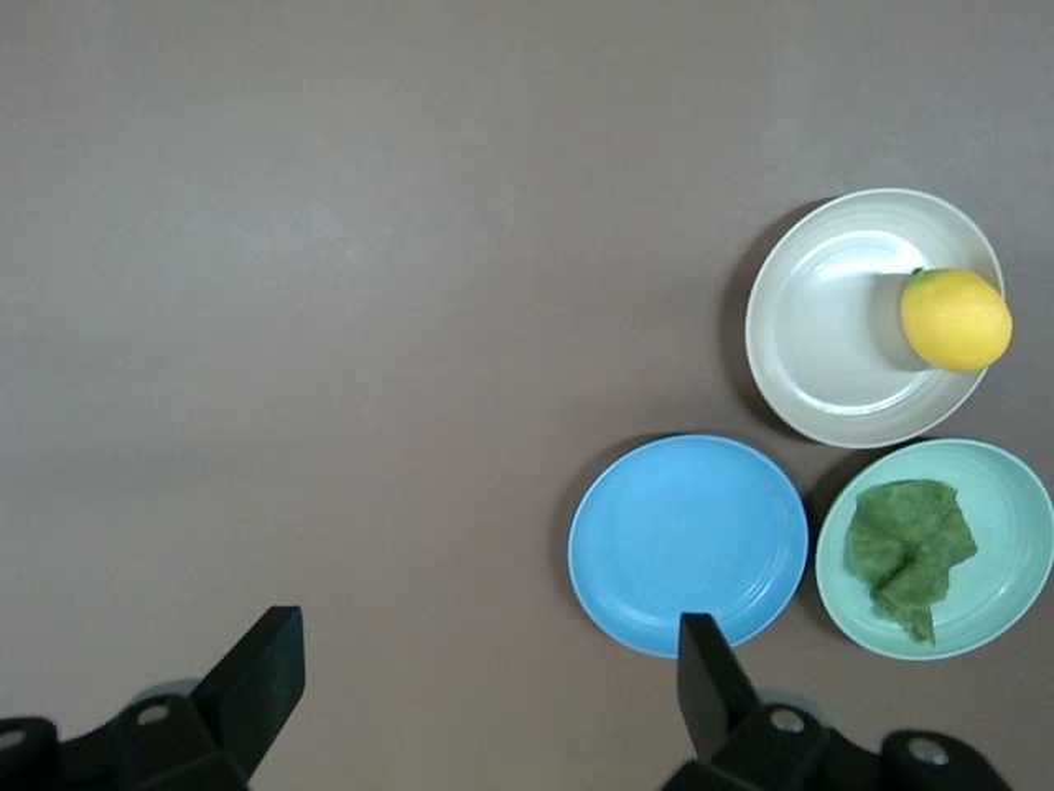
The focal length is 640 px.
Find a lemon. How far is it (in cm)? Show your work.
Position in the image: (957, 320)
Edges: (956, 269), (956, 369)
Apparent size = 369 - 269 = 100 px
True size: about 7.3 cm
Depth = focal length * true size / apparent size = 640 * 7.3 / 100 = 46.7 cm
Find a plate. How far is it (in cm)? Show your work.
Position in the image: (689, 526)
Edges: (570, 566), (805, 521)
Apparent size = sqrt((805 - 570)^2 + (566 - 521)^2) = 239 px
True size: about 19.6 cm
Depth = focal length * true size / apparent size = 640 * 19.6 / 239 = 52.5 cm
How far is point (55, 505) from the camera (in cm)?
54.6
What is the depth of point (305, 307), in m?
0.509
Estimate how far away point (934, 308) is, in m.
0.454
